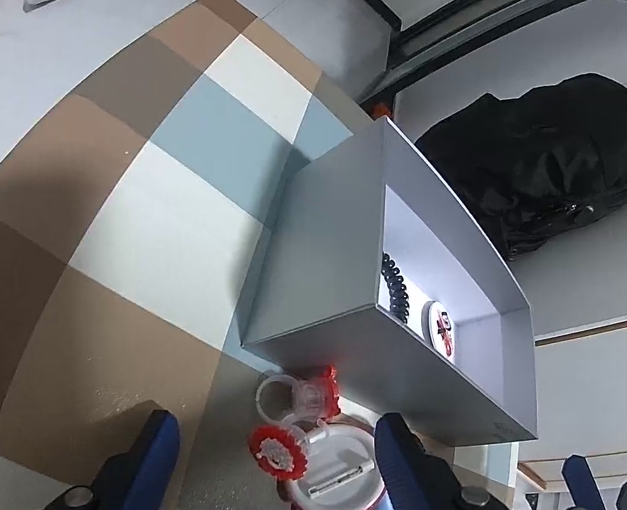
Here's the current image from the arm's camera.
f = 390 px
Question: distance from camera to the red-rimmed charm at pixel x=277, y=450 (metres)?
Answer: 0.121 m

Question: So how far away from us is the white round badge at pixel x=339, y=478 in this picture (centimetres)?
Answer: 12.4 cm

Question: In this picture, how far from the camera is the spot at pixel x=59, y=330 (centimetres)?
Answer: 9.4 cm

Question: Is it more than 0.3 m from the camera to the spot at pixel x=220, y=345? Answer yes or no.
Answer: No

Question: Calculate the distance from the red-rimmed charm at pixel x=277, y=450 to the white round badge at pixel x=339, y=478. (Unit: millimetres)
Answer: 27 mm

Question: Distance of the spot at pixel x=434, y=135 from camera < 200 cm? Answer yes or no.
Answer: Yes

